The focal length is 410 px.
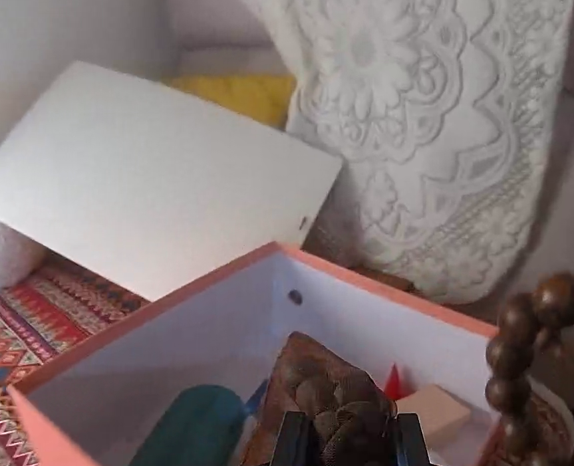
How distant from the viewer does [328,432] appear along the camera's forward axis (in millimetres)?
99

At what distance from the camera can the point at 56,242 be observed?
475 mm

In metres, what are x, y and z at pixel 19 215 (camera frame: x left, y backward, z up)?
(0.360, -0.491, 0.035)

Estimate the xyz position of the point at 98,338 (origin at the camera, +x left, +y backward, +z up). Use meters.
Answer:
(0.149, -0.301, -0.076)

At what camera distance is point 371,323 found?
0.39 metres

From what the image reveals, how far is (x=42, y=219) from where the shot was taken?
48.6 cm

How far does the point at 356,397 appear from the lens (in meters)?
0.11

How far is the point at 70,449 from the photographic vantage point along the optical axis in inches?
8.85

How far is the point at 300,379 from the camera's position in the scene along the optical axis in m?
0.13

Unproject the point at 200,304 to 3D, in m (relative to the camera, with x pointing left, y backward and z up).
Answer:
(0.078, -0.369, -0.061)

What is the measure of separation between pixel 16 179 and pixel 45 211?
86 mm

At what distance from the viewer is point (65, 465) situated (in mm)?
241

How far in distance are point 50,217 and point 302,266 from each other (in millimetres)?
332

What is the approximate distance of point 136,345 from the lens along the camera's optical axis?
0.33 metres
